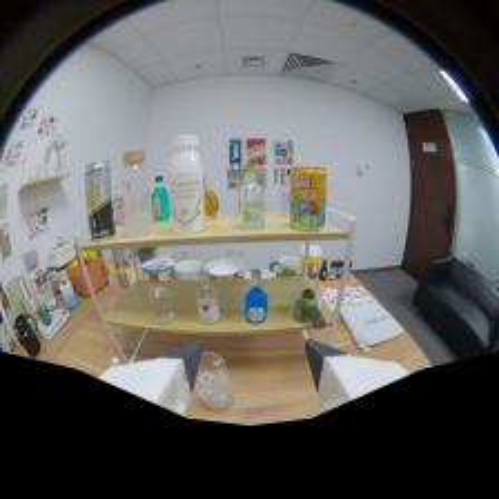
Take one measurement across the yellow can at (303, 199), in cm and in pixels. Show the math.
Actual span ~ 4.8 cm
Endpoints: (290, 199), (324, 199)
Span in the image = 324 - 290 = 34 px
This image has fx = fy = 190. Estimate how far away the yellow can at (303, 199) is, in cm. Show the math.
Depth = focal length * actual span / span in the image = 190 * 4.8 / 34 = 26.8 cm
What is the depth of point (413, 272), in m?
2.086
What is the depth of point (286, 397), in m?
0.315
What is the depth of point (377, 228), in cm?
217.9
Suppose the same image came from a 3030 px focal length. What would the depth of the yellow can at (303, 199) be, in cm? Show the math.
Depth = focal length * actual span / span in the image = 3030 * 4.8 / 34 = 427.8 cm
